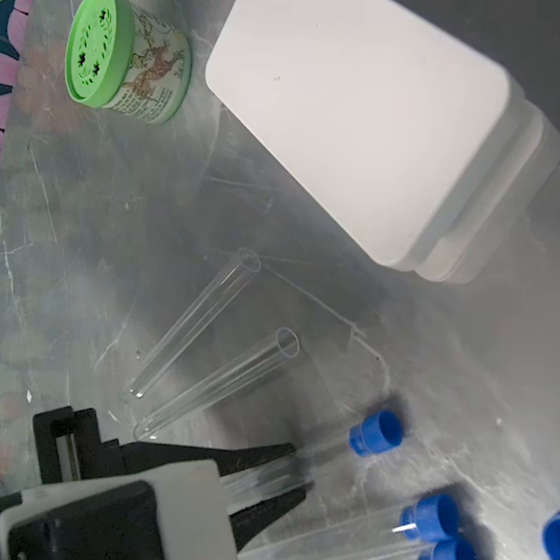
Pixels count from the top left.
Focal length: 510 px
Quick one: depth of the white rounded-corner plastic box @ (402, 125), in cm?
16.5 centimeters
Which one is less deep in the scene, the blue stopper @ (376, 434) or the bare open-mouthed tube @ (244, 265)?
the blue stopper
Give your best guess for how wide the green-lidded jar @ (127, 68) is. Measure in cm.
8.0 centimeters
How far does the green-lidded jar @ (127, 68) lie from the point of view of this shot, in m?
0.307 meters
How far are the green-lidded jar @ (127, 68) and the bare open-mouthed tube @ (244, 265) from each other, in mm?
134 millimeters
